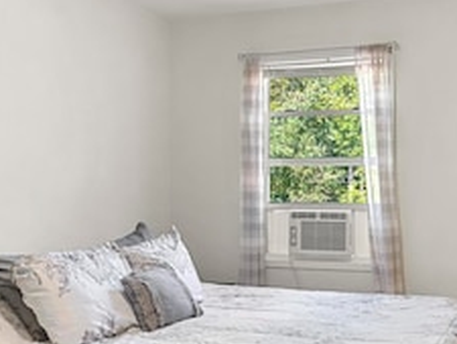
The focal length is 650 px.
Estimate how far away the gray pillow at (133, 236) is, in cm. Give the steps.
Edge pixels: (116, 246), (147, 224)
Physical span ≈ 21.4 cm
Span in the image = √((147 - 116)² + (246 - 224)²) = 38 px
Distance from the camera = focal length · physical span / span in the image = 650 · 21.4 / 38 = 366.1 cm
